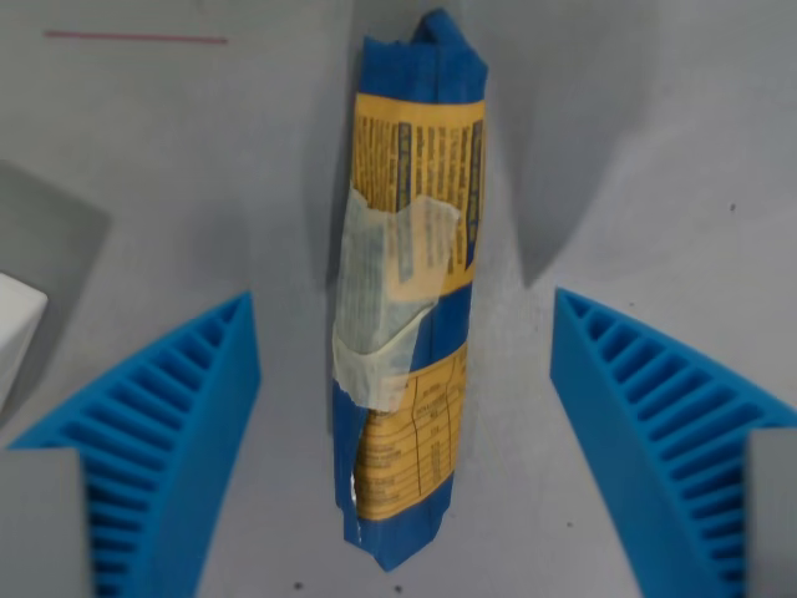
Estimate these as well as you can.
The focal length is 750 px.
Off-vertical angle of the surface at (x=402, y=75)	41 deg
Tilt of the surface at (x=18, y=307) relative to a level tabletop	88 deg
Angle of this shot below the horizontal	63 deg
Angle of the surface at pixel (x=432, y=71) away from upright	63 deg
